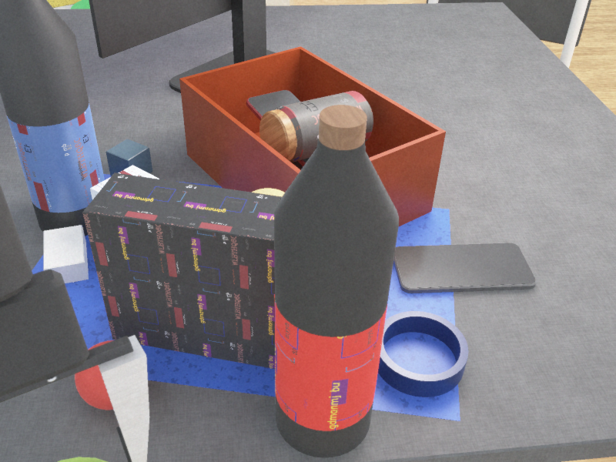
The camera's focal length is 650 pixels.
Query: The box at column 66, row 252: more than 55 centimeters from the lens or not? True or false?
Result: True
Query: Work out how far the surface at column 313, row 194 is from the surface at column 338, row 71. In cm, please. Digits only.
Result: 52.3
Query: Guess how far the surface at column 503, row 326 is from the lens. In cm, please. Digits only.
Result: 69.9
Query: Depth to the surface at column 507, row 266, please. In cm, please. Digits only.
Result: 76.2
Query: Looking at this photo, what's the depth of the phone at column 462, row 268, in cm? Digits only.
Result: 75.7
Query: How far into the scene is the surface at column 393, row 306, counting from the camera, in cm? Digits only.
Result: 71.8
Query: Okay, the surface at column 459, row 374 versus the surface at column 338, row 71: which one's closer to the camera?
Result: surface at column 459, row 374
Query: Can you tell how far the surface at column 129, row 225 is from the camera, in cm? Digits only.
Result: 56.5
